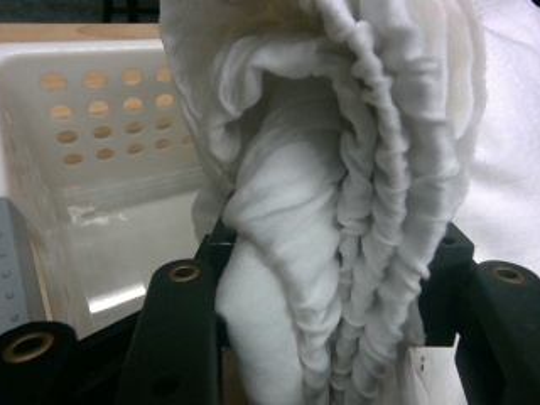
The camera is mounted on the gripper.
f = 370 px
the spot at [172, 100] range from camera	7.2 inches.
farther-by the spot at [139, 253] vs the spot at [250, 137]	4.4 inches.
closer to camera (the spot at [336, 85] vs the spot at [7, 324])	The spot at [336, 85].
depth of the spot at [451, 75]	2.3 inches.
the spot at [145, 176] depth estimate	8.3 inches.
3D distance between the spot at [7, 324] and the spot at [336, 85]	3.8 inches.
